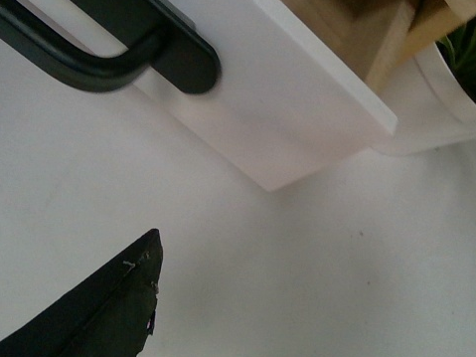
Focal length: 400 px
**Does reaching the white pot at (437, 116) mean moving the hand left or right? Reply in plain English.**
Hmm, right.

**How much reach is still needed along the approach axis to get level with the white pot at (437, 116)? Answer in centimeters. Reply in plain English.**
The white pot at (437, 116): 23.2 cm.

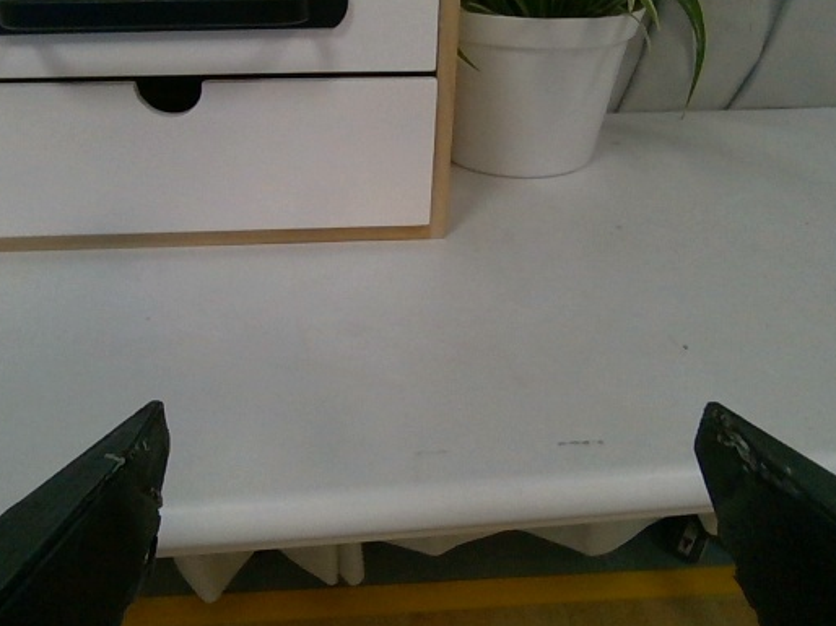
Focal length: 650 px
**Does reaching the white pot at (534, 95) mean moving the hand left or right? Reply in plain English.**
Hmm, right.

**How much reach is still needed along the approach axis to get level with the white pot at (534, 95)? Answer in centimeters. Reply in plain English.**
The white pot at (534, 95): 42.7 cm.

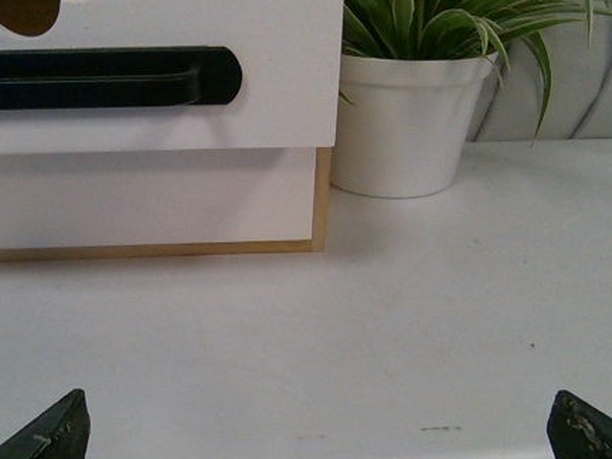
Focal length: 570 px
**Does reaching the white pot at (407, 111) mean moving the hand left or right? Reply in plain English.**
Hmm, right.

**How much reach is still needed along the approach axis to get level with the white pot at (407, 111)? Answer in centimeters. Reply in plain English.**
The white pot at (407, 111): 42.4 cm.

